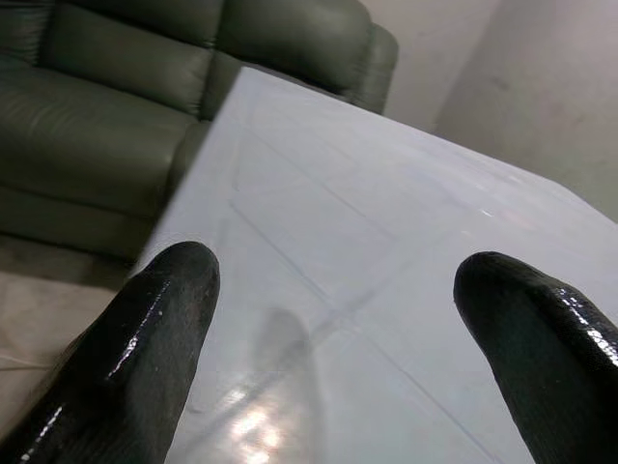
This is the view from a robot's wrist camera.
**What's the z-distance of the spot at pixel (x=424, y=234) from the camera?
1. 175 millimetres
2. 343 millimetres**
2.

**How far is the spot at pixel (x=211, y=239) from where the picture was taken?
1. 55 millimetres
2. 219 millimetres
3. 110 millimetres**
2.

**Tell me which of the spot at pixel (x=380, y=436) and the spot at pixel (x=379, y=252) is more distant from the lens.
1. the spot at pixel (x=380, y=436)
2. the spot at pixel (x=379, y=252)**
2.

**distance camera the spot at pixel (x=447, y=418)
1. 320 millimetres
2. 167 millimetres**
2.

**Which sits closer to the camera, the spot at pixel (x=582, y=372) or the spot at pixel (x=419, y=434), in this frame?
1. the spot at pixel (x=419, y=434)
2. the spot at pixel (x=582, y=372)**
2.

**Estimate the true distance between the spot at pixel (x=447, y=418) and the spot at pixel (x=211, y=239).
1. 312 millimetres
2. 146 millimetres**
2.

